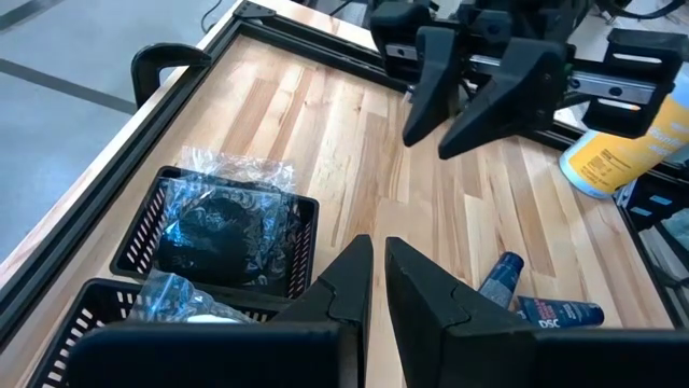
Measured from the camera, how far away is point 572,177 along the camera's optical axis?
24.51 inches

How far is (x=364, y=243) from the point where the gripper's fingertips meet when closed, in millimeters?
13

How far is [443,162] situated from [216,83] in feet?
1.18

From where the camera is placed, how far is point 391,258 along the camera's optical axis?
0.297 feet

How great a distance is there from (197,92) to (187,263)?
0.936 feet

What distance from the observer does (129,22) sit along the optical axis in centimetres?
196.5

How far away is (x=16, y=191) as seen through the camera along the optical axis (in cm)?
120.2

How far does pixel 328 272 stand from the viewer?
0.257ft

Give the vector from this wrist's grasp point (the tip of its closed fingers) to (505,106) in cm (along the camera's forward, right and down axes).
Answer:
(9.1, 8.2, -7.1)

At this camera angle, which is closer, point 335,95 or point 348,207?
point 348,207

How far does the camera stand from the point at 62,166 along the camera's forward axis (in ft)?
4.29

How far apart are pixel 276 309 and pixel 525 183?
48.4cm

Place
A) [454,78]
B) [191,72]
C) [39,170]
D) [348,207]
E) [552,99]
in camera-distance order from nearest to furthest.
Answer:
[552,99] → [454,78] → [348,207] → [191,72] → [39,170]

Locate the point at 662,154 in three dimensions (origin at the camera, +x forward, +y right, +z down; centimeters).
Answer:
(53.5, 49.1, -6.5)

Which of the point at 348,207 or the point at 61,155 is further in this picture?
the point at 61,155

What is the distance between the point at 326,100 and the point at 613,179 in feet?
1.64

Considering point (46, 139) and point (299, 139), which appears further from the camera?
point (46, 139)

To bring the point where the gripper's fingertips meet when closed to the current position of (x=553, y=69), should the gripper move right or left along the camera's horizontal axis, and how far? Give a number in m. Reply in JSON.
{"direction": "right", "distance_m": 0.103}

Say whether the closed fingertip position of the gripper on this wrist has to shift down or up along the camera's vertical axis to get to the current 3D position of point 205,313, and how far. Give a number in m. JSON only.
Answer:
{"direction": "down", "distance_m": 0.070}

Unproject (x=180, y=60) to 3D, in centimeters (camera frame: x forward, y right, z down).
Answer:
(46.8, -22.5, -18.4)

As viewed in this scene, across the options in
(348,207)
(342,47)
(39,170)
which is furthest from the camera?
(39,170)

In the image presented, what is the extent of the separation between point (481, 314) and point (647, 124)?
21.3cm

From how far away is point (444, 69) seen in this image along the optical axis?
21.7 cm

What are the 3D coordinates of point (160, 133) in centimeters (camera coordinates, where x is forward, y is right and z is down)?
(41.8, -22.4, -7.7)

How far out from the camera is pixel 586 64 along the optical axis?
0.20m

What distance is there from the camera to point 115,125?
4.899 feet

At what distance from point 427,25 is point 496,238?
33.5 centimetres
